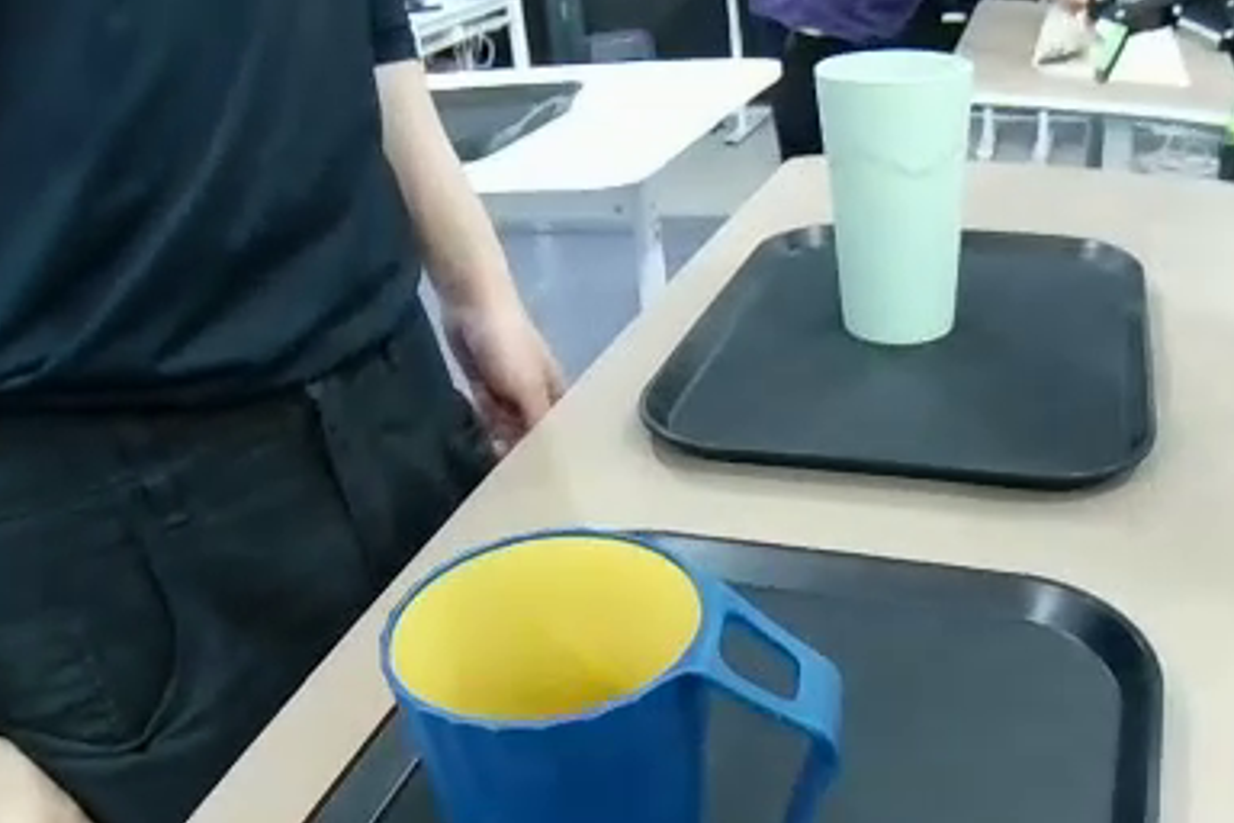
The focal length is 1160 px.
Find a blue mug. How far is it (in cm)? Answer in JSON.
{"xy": [557, 667], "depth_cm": 30.0}
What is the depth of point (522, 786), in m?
0.250
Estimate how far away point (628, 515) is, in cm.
53.0
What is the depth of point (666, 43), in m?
4.643
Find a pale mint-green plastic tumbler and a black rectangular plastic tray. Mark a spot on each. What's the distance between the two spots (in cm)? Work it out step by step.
Pale mint-green plastic tumbler: pixel (898, 104), depth ~ 57.0 cm
Black rectangular plastic tray: pixel (1033, 393), depth ~ 59.9 cm
Gap in the image plane ~ 16.7 cm
Depth gap = 59.9 - 57.0 = 2.9 cm
Total distance = sqrt(gap in the image plane**2 + depth gap**2) = sqrt(16.7**2 + 2.9**2) = 16.9 cm
